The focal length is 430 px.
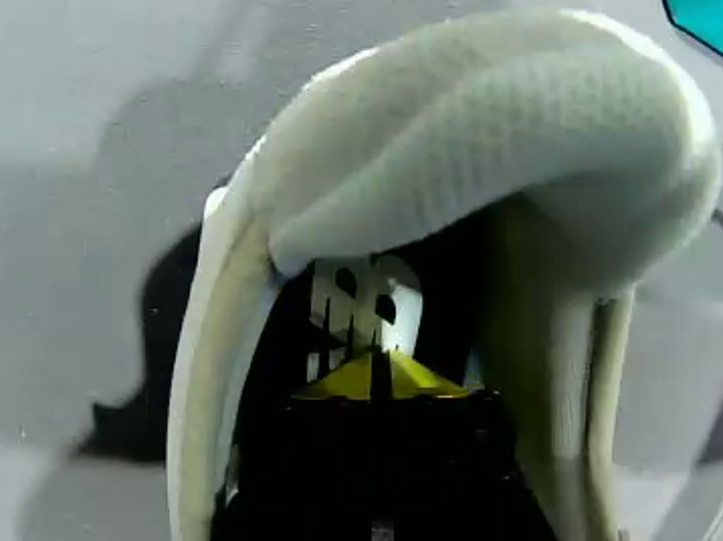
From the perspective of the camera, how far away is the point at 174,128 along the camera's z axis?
129mm

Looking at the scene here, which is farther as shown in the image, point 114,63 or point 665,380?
point 665,380

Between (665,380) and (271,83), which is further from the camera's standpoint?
(665,380)

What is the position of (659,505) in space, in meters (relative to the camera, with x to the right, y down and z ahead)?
(0.180, 0.160, 0.192)

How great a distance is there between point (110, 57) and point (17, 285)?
0.291 ft

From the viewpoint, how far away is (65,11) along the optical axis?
0.115 m

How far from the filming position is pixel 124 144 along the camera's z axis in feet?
0.410

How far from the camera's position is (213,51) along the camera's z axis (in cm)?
13.1

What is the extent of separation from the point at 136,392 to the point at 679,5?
358 mm

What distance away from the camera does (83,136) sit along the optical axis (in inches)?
4.76

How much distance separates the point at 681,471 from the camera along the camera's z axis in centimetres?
19.6

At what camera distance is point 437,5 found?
0.152m

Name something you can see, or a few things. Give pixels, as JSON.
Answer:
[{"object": "logo tongue", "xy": [368, 309]}]

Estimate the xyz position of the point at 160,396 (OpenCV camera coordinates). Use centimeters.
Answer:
(-6.7, 4.5, 13.0)

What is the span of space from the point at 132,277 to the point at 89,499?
0.300ft

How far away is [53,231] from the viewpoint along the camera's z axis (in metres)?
0.119

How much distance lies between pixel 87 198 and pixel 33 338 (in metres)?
0.055
